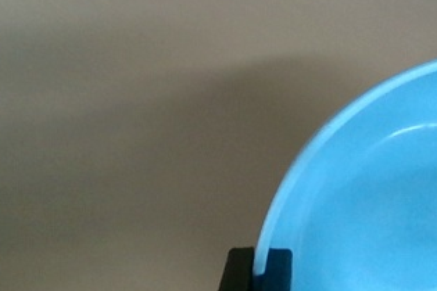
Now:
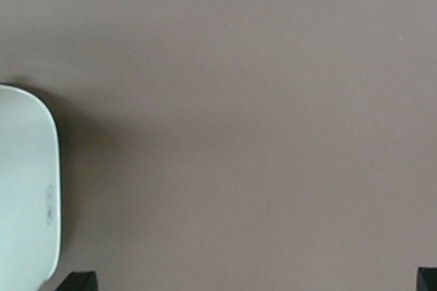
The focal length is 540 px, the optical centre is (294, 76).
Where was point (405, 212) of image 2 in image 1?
out of view
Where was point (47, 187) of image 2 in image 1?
out of view
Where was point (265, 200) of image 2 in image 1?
out of view
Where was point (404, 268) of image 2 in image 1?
out of view
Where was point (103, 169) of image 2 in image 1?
out of view
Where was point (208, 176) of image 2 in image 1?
out of view
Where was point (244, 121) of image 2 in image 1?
out of view
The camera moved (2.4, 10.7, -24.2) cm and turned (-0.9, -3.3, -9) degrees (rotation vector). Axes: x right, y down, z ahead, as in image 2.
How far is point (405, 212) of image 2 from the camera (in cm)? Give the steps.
Same point in image 1: out of view, so can't triangulate
Estimated depth ≈ 60.1 cm
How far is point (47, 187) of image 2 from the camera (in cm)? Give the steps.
Same point in image 1: out of view, so can't triangulate
Estimated depth ≈ 54.9 cm
